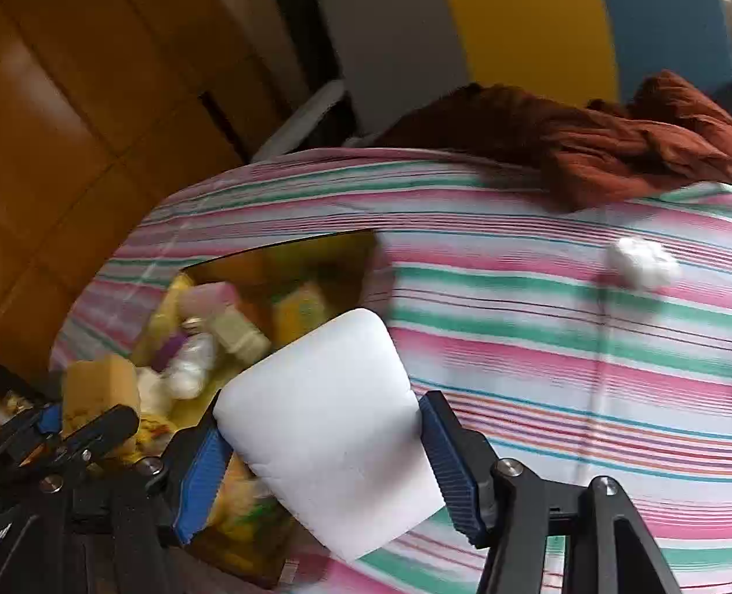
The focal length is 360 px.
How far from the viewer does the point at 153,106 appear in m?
0.870

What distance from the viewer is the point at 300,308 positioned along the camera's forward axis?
319mm

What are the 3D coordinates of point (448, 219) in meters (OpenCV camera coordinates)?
(0.085, -0.078, 0.350)

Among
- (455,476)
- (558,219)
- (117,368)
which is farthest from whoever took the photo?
(558,219)

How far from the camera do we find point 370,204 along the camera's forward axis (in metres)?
0.416

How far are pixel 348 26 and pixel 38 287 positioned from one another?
110.3 cm

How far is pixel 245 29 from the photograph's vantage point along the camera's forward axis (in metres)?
1.098

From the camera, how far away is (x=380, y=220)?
388 mm

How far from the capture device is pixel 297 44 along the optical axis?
938 millimetres

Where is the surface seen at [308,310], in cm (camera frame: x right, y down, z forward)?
(-5.1, 1.2, 31.1)

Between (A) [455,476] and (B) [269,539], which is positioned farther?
(B) [269,539]

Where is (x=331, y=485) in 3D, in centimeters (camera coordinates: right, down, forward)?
(-1.0, 6.3, 10.7)

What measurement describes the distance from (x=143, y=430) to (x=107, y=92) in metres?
1.045

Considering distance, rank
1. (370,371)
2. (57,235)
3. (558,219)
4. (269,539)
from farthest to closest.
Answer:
(57,235)
(558,219)
(269,539)
(370,371)

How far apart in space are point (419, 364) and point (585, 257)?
0.561 ft

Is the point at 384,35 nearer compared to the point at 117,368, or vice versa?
the point at 117,368

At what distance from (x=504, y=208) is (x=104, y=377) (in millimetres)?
359

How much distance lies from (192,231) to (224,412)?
59.1cm

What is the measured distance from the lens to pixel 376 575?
0.566 feet

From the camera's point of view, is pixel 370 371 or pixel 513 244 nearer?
pixel 370 371

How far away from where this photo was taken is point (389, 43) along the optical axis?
772 millimetres

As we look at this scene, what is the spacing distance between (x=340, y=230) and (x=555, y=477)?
33.0 cm

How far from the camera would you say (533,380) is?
221 millimetres
